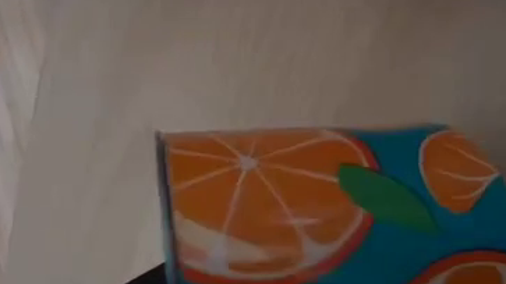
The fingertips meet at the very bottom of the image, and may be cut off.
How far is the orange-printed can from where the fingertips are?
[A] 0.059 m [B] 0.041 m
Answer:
[B]
